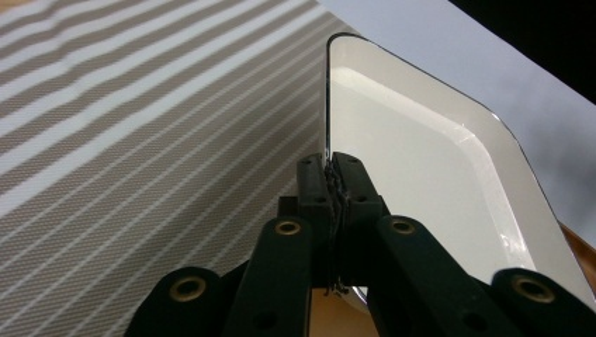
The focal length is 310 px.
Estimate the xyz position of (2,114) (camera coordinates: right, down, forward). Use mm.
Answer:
(-185, -34, 190)

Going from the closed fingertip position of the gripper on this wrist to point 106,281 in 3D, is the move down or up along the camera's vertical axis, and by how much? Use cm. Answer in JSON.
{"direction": "down", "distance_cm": 5.4}

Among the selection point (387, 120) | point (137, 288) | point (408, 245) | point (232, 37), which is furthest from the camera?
point (232, 37)

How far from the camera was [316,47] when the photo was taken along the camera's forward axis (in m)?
0.288

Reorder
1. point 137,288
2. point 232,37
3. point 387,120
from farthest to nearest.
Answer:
point 232,37, point 387,120, point 137,288

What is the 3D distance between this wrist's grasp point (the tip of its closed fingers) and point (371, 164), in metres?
0.071

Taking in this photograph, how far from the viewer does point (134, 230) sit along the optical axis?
178 millimetres

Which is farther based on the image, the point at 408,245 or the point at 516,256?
the point at 516,256

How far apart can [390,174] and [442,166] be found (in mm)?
42

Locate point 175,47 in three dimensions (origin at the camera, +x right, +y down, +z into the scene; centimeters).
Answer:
(-10.0, -9.9, 24.6)

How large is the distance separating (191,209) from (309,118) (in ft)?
0.379

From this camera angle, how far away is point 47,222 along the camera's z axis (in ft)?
0.558

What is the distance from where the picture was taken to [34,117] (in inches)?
7.61

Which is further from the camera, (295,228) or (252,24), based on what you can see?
(252,24)

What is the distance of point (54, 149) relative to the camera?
0.188m

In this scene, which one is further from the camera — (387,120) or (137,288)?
(387,120)

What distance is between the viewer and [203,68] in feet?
0.797

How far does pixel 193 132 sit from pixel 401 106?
14.6cm

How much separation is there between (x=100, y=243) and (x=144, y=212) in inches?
1.08

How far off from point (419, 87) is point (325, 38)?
4.97 inches

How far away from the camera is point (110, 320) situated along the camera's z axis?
0.516ft

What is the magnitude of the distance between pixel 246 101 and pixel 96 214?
0.417 ft

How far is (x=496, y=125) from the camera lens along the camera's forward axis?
0.213m

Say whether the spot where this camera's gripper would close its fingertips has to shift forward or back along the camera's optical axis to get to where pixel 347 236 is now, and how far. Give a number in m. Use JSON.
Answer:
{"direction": "back", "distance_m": 0.036}

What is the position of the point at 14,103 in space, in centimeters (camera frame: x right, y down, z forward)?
(-18.2, -4.2, 19.5)

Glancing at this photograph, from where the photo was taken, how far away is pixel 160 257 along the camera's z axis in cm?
17.6

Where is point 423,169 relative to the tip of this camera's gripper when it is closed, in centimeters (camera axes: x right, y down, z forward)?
(6.8, -0.7, 7.5)
